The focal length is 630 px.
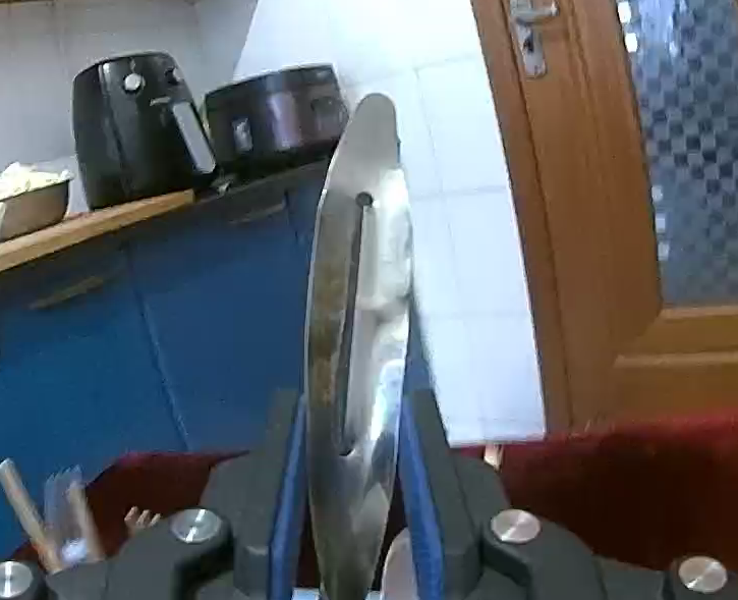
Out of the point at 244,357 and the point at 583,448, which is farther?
the point at 244,357

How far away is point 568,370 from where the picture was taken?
141.1 cm

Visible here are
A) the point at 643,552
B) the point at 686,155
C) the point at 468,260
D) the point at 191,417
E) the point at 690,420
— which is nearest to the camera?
the point at 643,552

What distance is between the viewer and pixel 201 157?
3.484 ft

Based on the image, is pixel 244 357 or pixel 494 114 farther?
pixel 494 114

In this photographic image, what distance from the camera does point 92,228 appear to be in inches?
29.42

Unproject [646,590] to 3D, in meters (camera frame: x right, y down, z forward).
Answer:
(0.038, 0.041, 0.074)

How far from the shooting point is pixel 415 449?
0.345ft

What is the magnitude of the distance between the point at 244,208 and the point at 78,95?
1.389 feet

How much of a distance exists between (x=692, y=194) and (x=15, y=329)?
1.215 metres

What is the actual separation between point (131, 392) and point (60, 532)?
627mm

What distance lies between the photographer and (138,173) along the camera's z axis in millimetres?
1054

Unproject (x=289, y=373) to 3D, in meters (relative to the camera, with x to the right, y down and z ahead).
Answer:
(-0.144, 0.135, 1.132)

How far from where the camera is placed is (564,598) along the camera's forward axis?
0.226ft

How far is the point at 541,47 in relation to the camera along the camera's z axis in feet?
3.877

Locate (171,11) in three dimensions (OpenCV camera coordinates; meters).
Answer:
(-0.530, -0.768, 1.490)

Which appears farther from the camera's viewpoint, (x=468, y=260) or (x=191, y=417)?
(x=468, y=260)

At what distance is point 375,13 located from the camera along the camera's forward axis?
1.329 m

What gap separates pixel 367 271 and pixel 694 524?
29.2cm

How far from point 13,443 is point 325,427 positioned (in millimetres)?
711

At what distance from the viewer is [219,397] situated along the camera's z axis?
97.8cm

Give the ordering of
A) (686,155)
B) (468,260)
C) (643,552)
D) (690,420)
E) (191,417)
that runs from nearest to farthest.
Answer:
(643,552)
(690,420)
(191,417)
(686,155)
(468,260)

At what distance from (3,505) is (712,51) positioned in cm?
139.3
